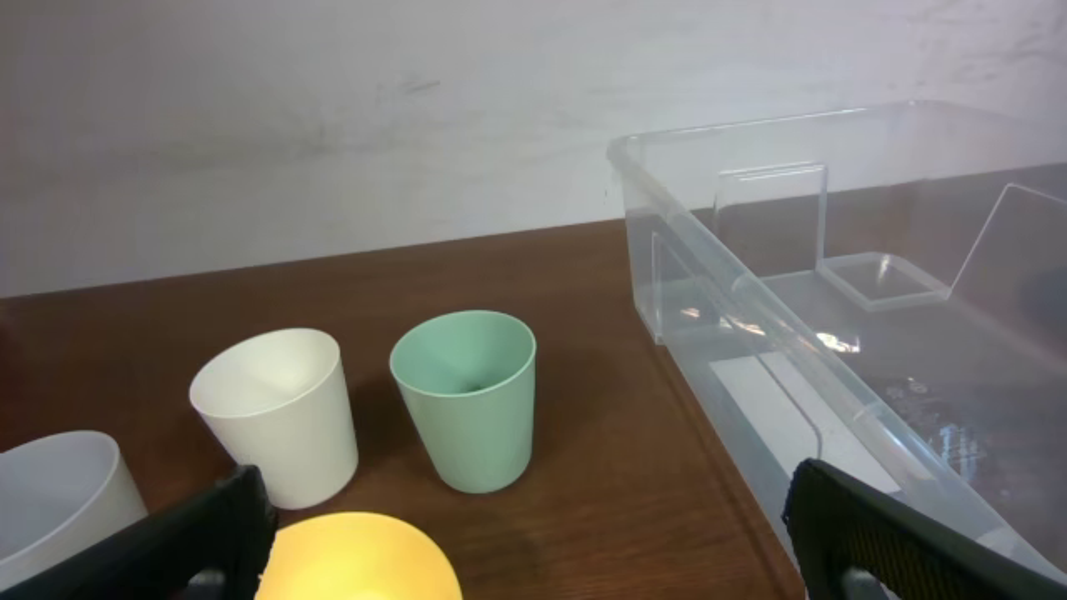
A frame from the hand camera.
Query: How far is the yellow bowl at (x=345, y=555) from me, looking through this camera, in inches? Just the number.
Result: 9.9
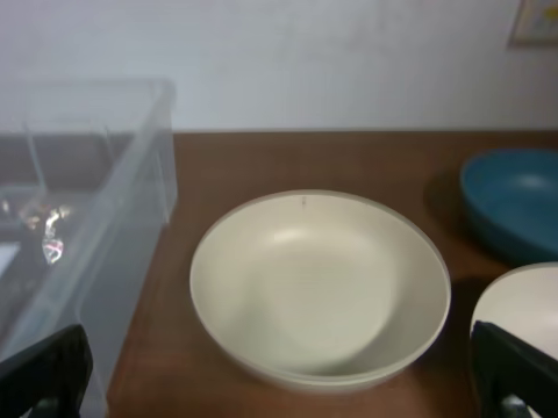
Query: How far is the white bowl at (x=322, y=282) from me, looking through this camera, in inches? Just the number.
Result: 13.8
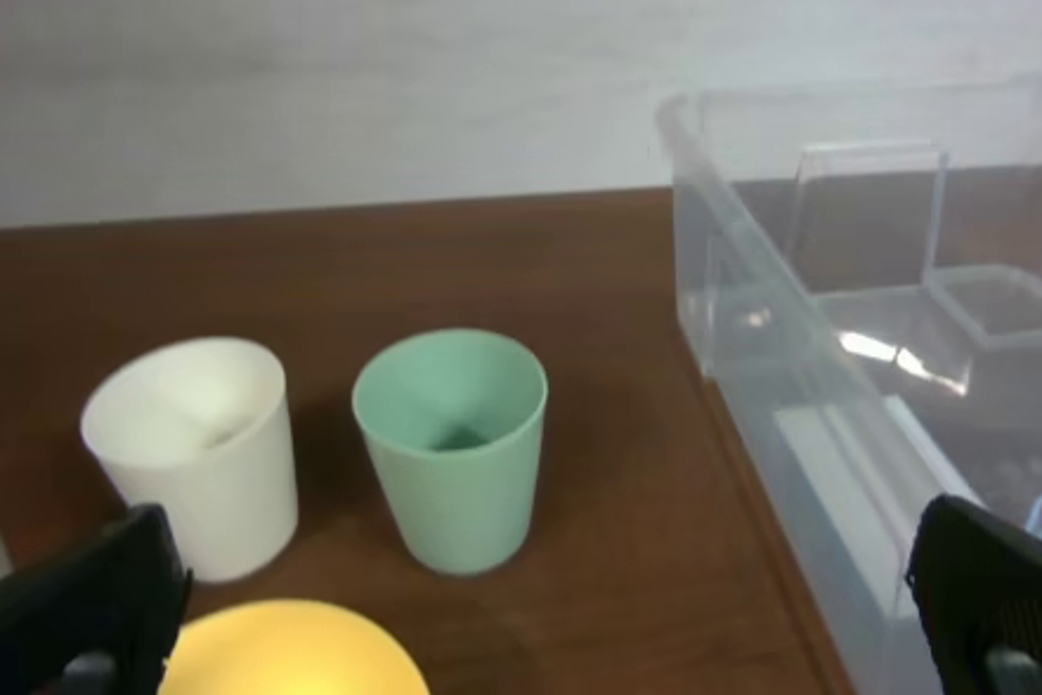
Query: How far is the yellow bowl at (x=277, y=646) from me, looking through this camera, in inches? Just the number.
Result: 10.6
